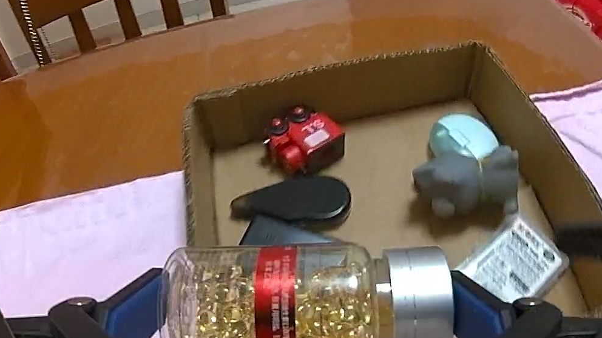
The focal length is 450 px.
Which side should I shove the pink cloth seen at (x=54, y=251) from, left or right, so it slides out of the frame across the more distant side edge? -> left
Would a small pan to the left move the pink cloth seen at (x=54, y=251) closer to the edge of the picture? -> no
